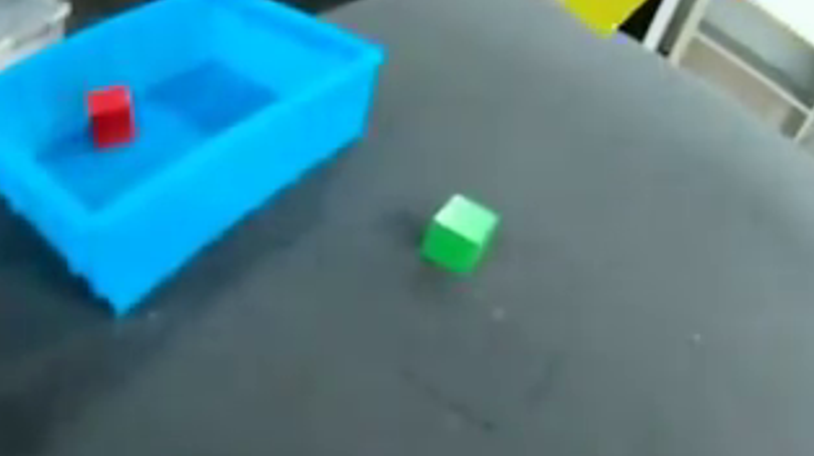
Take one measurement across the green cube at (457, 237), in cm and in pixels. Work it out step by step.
Physical span ≈ 4.1 cm
Endpoints: (444, 265), (476, 202)
Span in pixels = √((476 − 444)² + (265 − 202)²) = 71 px
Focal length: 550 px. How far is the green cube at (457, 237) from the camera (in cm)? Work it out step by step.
Distance from the camera = focal length × physical span / span in pixels = 550 × 4.1 / 71 = 31.8 cm
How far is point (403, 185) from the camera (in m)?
0.364
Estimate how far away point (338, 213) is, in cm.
33.4
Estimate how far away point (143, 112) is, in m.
0.358
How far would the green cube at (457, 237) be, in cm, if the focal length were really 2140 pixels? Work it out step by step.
Distance from the camera = focal length × physical span / span in pixels = 2140 × 4.1 / 71 = 123.6 cm
